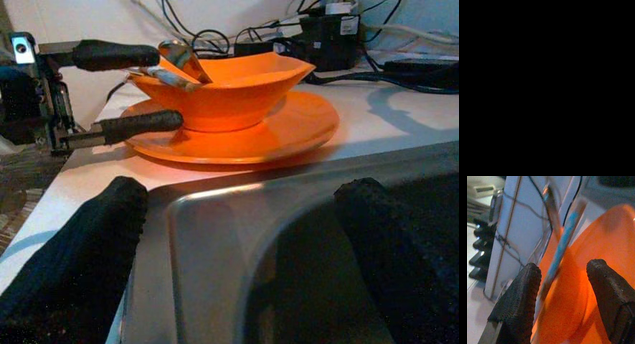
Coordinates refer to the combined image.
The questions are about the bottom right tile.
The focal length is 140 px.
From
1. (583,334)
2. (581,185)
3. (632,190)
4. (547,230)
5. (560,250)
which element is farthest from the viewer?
(547,230)

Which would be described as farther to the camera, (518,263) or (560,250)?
(518,263)

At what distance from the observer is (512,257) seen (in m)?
0.601

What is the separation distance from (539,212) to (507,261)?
25.8 cm

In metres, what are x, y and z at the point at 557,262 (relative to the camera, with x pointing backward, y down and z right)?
(-0.109, 0.002, 0.005)

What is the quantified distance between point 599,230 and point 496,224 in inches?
17.85

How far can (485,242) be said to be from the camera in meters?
0.649

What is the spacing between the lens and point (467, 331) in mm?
599

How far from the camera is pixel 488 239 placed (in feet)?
2.030

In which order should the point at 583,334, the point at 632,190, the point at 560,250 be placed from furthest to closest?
the point at 632,190 > the point at 583,334 > the point at 560,250

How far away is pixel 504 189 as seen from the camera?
458mm

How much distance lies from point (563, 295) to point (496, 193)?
17.18 inches

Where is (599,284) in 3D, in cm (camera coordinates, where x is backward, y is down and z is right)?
(-8.5, 1.5, 2.9)

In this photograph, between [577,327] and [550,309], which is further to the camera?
[577,327]

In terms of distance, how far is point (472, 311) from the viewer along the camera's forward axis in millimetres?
672

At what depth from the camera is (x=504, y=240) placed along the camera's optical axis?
0.546m

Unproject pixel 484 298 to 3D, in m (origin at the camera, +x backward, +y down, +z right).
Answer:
(-0.745, 0.199, -0.350)

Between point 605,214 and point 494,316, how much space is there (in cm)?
17.5

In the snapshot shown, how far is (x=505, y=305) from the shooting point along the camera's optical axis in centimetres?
6.5

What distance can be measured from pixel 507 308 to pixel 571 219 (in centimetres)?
7.1

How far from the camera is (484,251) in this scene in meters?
0.668
